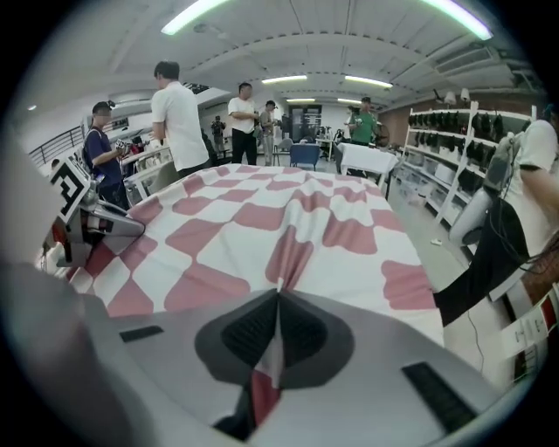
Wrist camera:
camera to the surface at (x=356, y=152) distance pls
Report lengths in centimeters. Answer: 127.9 cm
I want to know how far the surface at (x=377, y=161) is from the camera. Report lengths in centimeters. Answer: 125.4 cm
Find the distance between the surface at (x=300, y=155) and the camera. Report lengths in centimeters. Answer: 288.2 cm
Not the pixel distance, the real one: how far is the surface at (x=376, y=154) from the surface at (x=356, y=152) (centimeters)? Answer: 24.5 cm
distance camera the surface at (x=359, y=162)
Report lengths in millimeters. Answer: 1340 mm
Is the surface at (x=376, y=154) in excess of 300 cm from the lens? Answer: no
